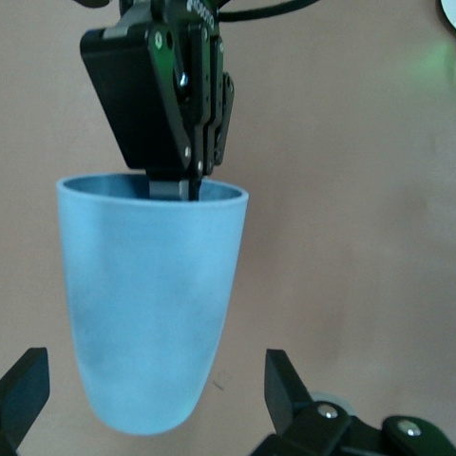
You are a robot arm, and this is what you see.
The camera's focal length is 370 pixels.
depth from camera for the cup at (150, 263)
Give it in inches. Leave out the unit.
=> 6.5
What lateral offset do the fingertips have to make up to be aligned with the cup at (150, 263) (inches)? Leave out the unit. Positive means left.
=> 0.1
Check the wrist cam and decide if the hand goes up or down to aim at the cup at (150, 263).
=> up
